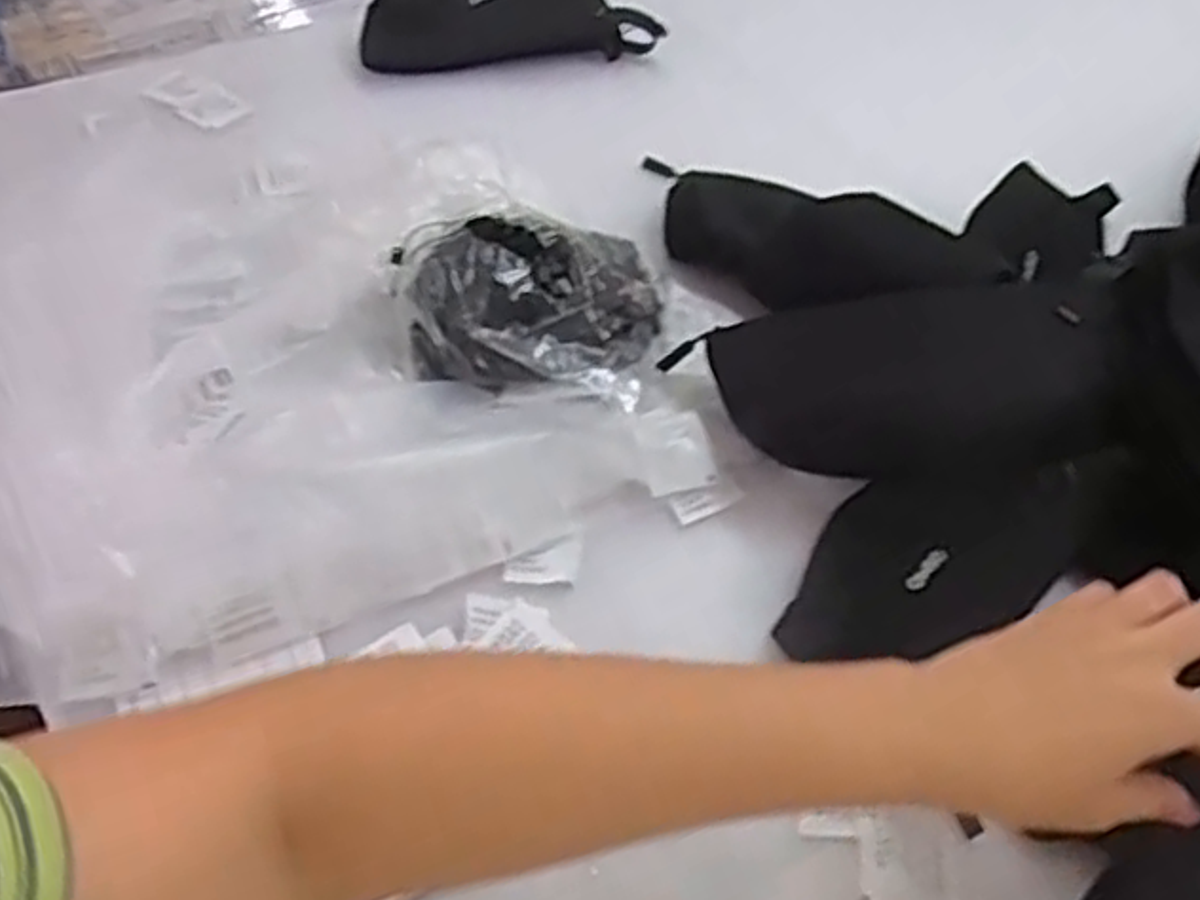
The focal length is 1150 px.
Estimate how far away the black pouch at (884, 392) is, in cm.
59.8
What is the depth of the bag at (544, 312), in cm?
65.6
